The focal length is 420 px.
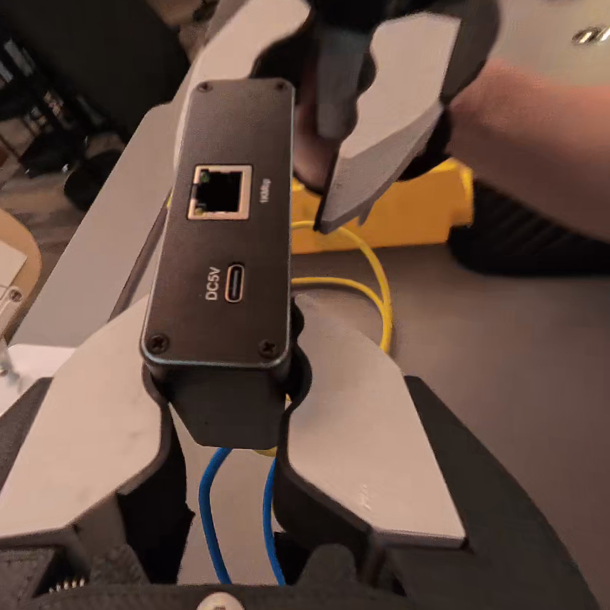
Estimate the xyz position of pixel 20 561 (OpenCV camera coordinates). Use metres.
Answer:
(-0.040, 0.036, 0.052)

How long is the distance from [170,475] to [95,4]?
120.1cm

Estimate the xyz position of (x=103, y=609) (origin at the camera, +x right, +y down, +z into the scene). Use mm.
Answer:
(-24, 37, 45)

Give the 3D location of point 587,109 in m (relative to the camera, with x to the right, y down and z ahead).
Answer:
(0.156, -0.110, 0.280)

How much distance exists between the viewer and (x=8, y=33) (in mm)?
1853

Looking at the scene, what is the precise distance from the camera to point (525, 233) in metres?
0.424

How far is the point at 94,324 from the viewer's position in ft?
1.669

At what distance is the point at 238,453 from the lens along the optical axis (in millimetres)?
370

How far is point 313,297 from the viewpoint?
459mm

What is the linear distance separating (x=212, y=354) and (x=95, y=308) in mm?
526

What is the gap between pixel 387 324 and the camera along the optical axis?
0.403 m

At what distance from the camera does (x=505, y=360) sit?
378mm

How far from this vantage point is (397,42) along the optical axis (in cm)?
15.7

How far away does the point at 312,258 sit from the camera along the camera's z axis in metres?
0.493
